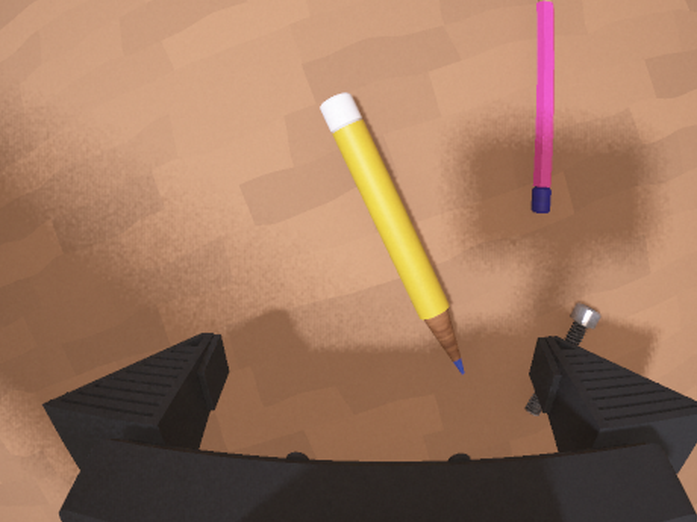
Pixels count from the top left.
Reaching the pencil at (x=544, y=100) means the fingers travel 6cm to the right, 7cm up and 7cm forward.
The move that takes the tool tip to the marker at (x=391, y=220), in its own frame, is 0cm to the right, 3cm up and 5cm forward.
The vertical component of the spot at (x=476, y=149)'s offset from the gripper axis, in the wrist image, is 5cm up.
